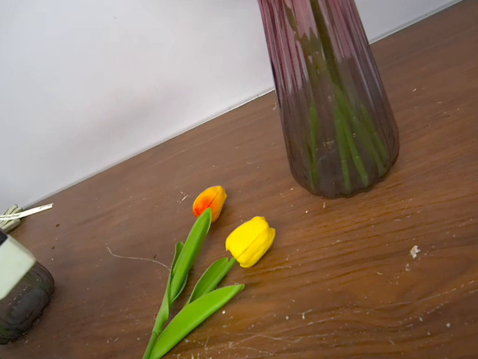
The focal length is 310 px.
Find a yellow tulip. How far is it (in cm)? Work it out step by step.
Position in the image: (250, 240)
Endpoints: (234, 257), (268, 224)
Size in the image = sqrt((268 - 234)^2 + (257 - 224)^2) = 47 px
True size ≈ 4.2 cm
Distance = focal length * true size / size in the image = 310 * 4.2 / 47 = 27.7 cm
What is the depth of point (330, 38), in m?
0.224
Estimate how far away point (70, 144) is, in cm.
66.5
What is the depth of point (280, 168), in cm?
37.9
